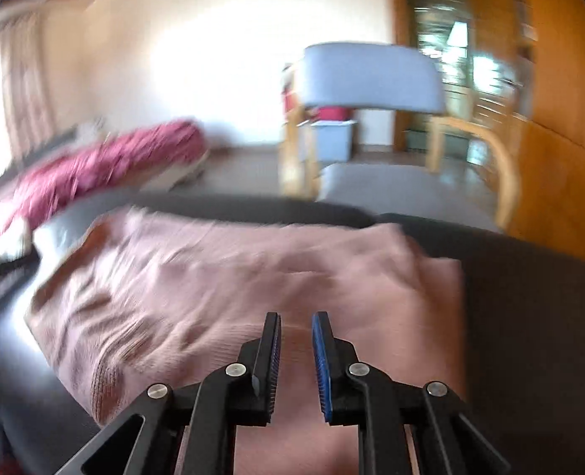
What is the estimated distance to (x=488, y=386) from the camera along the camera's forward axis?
13.0cm

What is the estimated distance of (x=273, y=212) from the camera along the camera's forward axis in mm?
369

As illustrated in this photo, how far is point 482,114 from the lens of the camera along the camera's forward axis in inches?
64.57

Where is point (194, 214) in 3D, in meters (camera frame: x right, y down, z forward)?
(-0.155, -0.038, 0.391)

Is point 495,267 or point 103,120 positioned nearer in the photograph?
point 495,267

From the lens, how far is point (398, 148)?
2246mm

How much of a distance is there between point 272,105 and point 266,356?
8.296 ft

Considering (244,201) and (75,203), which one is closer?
(244,201)

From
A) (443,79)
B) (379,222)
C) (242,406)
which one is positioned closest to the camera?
(242,406)

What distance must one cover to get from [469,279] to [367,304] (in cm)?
13.6

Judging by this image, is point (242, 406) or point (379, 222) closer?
point (242, 406)

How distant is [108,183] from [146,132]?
835 millimetres

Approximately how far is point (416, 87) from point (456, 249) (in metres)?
0.621

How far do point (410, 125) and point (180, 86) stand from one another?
8.241 ft

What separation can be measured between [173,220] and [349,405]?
11.94 inches

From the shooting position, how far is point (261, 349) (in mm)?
86

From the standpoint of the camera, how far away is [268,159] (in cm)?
225.6

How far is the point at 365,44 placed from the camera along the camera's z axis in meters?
0.594

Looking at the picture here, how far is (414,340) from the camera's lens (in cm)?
15.6

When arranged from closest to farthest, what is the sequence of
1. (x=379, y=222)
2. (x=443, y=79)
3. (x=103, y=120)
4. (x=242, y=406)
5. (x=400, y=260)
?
(x=242, y=406)
(x=400, y=260)
(x=379, y=222)
(x=443, y=79)
(x=103, y=120)

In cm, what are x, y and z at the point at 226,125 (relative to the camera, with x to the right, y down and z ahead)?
(-67.8, -117.1, 243.8)

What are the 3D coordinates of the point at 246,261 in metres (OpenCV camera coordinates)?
(-0.040, 0.021, 0.225)

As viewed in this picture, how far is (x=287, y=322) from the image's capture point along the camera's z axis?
0.566ft
